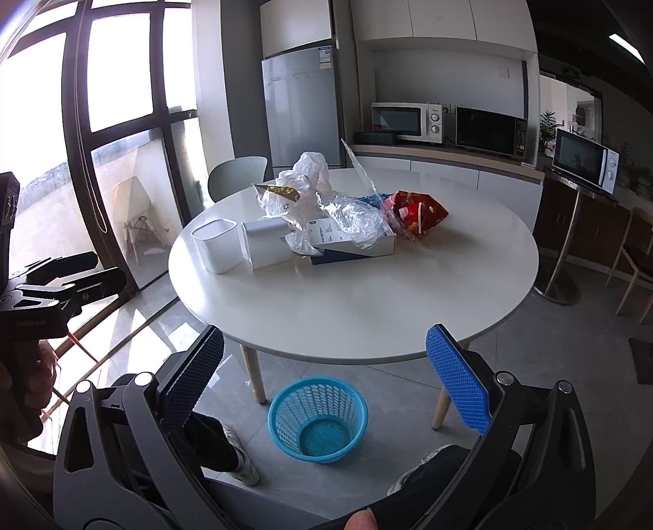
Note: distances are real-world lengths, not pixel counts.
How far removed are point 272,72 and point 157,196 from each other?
1.195 meters

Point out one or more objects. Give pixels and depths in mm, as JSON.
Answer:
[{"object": "red crinkled snack bag", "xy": [416, 212], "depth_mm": 347}, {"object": "flat white-and-blue cardboard box", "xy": [350, 248], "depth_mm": 326}]

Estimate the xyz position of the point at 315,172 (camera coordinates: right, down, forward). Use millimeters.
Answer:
(-17, -153, 433)

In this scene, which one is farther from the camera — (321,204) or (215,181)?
(215,181)

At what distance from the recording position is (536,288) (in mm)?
1160

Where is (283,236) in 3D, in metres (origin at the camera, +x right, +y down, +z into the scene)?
(-0.054, -0.027, 0.319)

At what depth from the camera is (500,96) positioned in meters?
1.125

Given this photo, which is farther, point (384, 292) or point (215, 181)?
point (215, 181)

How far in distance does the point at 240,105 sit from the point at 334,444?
1890 millimetres

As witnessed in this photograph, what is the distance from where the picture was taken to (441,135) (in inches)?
47.46

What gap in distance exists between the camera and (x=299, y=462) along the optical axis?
621 mm

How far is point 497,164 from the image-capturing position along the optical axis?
1000mm

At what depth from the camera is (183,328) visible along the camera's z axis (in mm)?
1188

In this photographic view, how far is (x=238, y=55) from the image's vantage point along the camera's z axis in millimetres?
1201

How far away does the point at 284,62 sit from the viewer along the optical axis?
1149mm

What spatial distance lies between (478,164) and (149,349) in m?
1.994

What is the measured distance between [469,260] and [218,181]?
1339 mm

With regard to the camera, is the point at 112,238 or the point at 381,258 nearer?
the point at 381,258
